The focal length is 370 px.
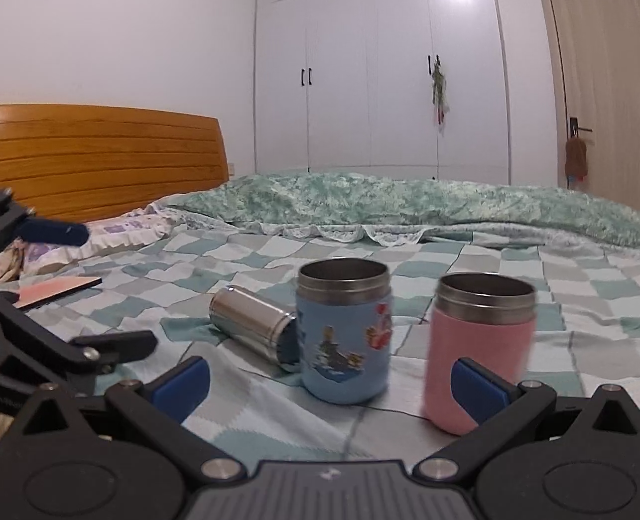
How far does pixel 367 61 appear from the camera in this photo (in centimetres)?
215.8

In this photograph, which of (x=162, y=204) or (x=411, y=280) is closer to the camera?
(x=411, y=280)

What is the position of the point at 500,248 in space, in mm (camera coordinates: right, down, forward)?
(467, -31, 881)

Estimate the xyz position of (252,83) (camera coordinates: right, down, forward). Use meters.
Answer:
(-0.508, -1.308, 2.504)

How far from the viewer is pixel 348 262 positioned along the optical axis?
0.35 metres

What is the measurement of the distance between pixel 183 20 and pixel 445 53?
1606mm

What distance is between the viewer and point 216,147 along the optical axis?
7.075 feet

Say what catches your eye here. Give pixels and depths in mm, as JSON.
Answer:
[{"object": "steel cup", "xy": [251, 323], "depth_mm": 394}, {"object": "cartoon cup", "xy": [342, 334], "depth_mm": 286}, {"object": "checked bedspread", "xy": [630, 311], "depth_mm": 430}, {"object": "bed", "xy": [604, 311], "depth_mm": 451}, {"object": "pink cup", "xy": [480, 340], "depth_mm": 228}]

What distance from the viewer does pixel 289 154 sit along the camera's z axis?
8.291ft

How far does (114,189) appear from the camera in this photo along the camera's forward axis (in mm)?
1482

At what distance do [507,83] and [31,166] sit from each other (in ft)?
8.05

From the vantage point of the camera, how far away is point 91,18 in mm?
1233

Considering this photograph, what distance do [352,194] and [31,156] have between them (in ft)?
4.13

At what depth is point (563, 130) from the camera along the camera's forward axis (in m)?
1.75

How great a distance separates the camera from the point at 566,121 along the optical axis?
5.697ft

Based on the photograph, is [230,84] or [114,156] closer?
[114,156]

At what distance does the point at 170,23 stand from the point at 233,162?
104.2 centimetres
